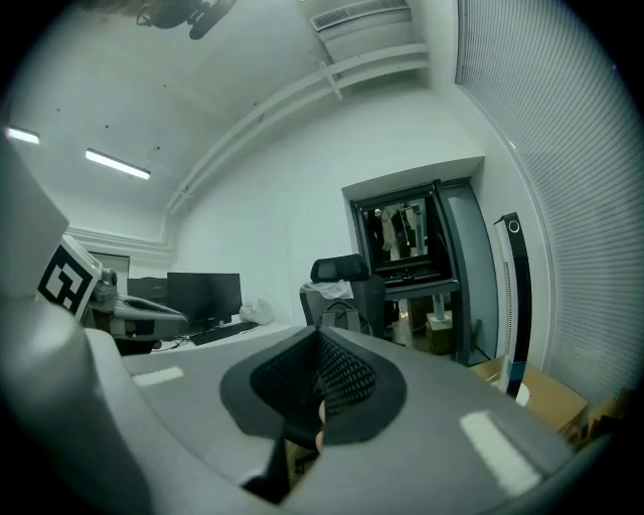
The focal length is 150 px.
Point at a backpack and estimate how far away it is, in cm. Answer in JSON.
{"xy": [340, 315], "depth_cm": 74.0}
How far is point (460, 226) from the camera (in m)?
1.005
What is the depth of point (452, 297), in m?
1.007
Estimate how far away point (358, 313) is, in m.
0.701
